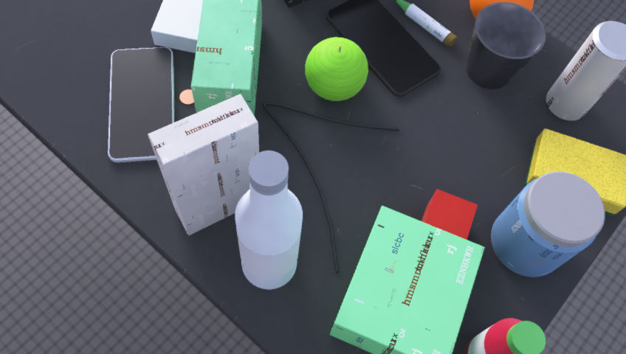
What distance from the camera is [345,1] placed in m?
0.823

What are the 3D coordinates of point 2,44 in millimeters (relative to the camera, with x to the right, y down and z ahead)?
(-389, -166, 768)

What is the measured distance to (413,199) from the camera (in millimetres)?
710

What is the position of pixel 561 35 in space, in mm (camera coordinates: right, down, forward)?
(816, -467, 2010)

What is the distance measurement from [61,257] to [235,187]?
113.0 cm

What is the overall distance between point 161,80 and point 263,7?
17.6cm

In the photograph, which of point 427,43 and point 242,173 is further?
point 427,43

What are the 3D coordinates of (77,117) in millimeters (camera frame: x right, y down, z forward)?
(-281, -71, 729)

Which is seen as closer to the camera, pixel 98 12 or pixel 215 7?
pixel 215 7

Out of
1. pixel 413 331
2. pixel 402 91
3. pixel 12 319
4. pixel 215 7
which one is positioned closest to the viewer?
pixel 413 331

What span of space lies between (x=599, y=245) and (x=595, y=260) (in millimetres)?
1081

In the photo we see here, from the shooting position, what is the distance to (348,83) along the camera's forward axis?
2.335ft

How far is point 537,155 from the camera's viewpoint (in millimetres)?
717

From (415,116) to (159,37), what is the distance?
33.4 centimetres

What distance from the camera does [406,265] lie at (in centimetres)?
61.6

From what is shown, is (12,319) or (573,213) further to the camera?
(12,319)

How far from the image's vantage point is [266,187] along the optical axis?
45.5 centimetres

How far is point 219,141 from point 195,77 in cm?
14.3

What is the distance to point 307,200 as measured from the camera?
0.701 m

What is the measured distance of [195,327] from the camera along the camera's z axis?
152.9cm

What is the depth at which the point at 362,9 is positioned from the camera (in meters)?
0.817

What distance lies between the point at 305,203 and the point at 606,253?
129.1cm

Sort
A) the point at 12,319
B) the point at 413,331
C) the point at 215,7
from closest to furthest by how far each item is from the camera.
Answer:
1. the point at 413,331
2. the point at 215,7
3. the point at 12,319
